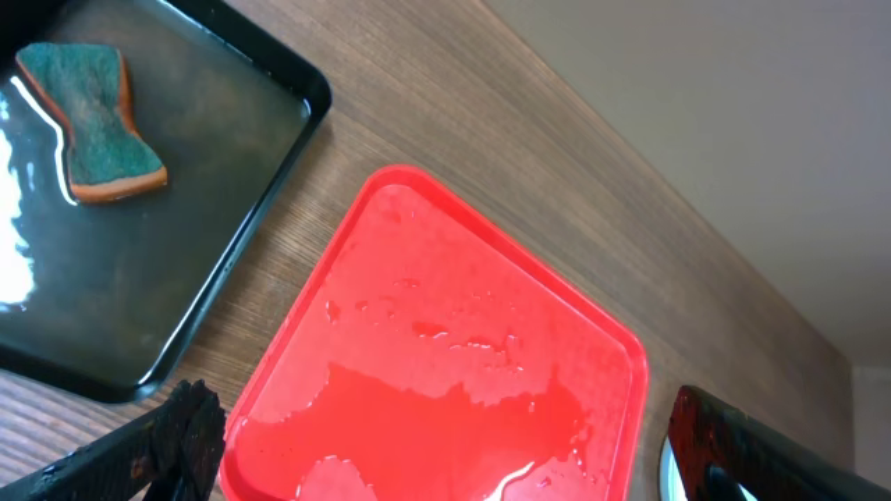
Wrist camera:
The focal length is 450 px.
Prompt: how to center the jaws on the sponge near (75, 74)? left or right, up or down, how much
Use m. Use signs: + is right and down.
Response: (-0.225, -0.050)

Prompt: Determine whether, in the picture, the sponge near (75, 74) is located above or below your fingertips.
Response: above

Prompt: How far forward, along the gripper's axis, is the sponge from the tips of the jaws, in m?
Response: 0.219

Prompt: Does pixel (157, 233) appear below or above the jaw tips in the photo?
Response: above

